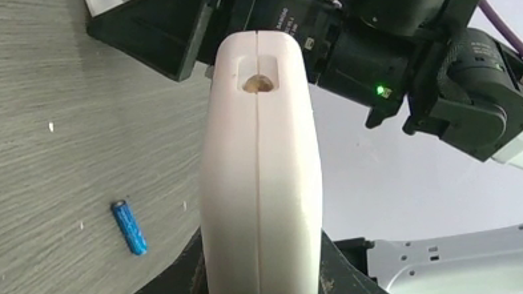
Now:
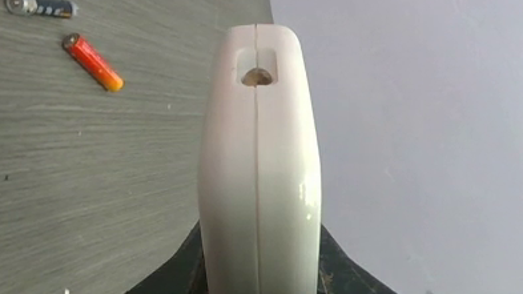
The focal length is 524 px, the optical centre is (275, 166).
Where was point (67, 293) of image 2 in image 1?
[51, 125]
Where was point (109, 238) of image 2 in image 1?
[83, 89]
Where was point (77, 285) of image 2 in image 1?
[59, 121]
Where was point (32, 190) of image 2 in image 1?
[15, 36]
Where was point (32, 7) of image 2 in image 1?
out of view
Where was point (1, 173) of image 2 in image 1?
out of view
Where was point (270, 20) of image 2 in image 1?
out of view
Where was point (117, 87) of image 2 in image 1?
out of view
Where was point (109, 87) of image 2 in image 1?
out of view
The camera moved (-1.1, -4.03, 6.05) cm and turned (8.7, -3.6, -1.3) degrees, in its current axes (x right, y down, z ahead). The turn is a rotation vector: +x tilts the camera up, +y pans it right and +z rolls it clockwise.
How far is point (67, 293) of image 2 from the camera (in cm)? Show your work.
In image 1: (51, 125)
Lens distortion: small
Without the rotation = (51, 125) rotated by (-8.7, 3.6, 1.3) degrees = (89, 200)
Disparity in y = 200 - 293 = -93 px
Pixels from centre = 200 - 166 = 34 px
Depth = (focal length * move down - pixels from centre * move ahead) / disparity = (524 * (-4.03) - 34 * 6.05) / (-93) = (-2111.72 - 205.7) / (-93) = -2317.42 / (-93) = 24.9 cm
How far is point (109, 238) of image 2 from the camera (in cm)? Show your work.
In image 1: (83, 89)
Lens distortion: small
Without the rotation = (83, 89) rotated by (-8.7, 3.6, 1.3) degrees = (122, 166)
Disparity in y = 166 - 238 = -72 px
Pixels from centre = 166 - 166 = 0 px
Depth = (focal length * move down - pixels from centre * move ahead) / disparity = (524 * (-4.03) - 0 * 6.05) / (-72) = (-2111.72 - 0) / (-72) = -2111.72 / (-72) = 29.3 cm
